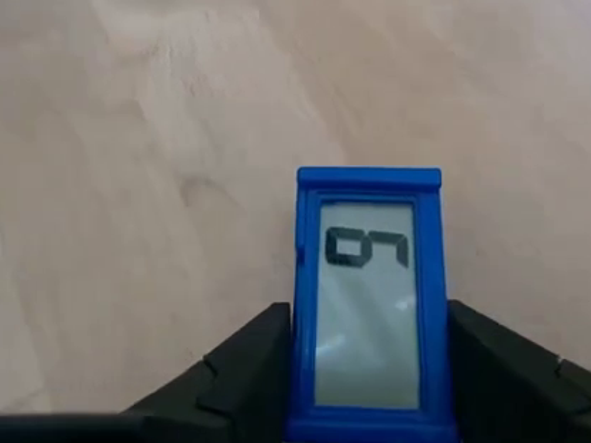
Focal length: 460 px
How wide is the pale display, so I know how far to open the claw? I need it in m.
0.021 meters
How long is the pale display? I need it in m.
0.043 meters
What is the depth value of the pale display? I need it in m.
0.092 meters
